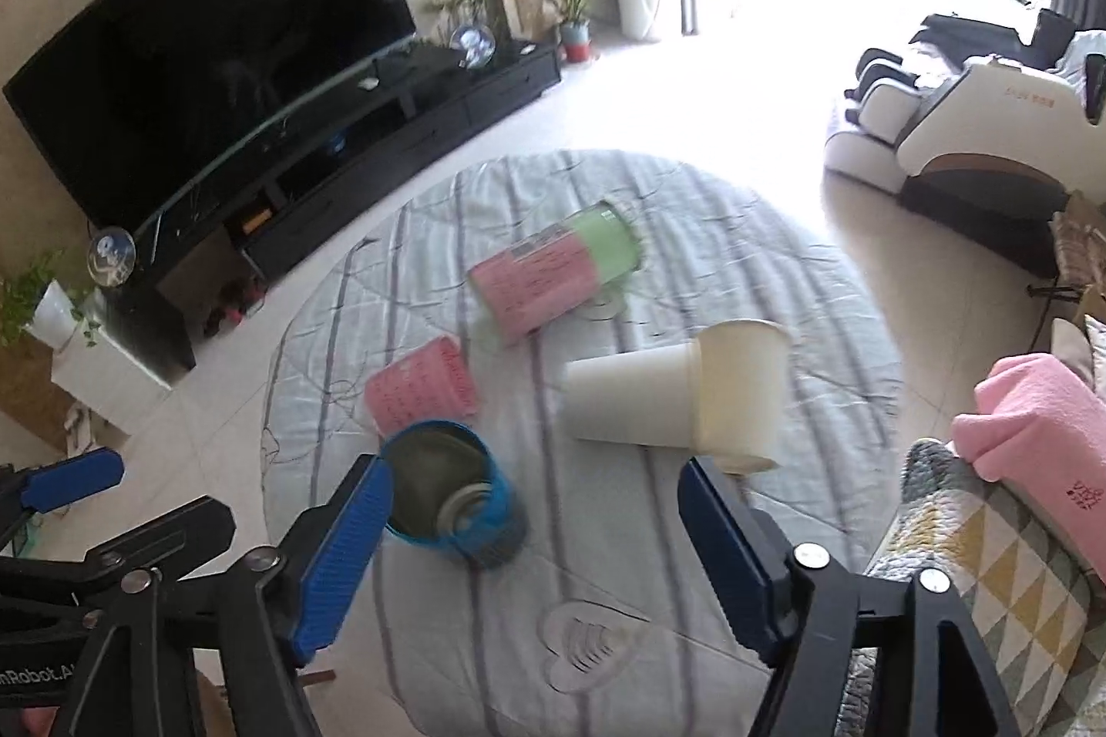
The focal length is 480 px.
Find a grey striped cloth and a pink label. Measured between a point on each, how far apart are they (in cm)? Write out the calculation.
Grey striped cloth: pixel (483, 657), depth ≈ 25.2 cm
Pink label: pixel (534, 281), depth ≈ 34.5 cm
Gap in the image plane ≈ 24.5 cm
Depth gap = 34.5 - 25.2 = 9.3 cm
Distance = √(gap in the image plane² + depth gap²) = √(24.5² + 9.3²) = 26.2 cm
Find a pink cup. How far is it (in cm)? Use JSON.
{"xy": [427, 382], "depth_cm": 31.3}
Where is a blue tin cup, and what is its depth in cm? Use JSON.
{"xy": [453, 504], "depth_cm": 22.6}
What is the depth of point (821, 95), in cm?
171.8
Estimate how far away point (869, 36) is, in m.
1.706
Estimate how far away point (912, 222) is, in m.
1.243
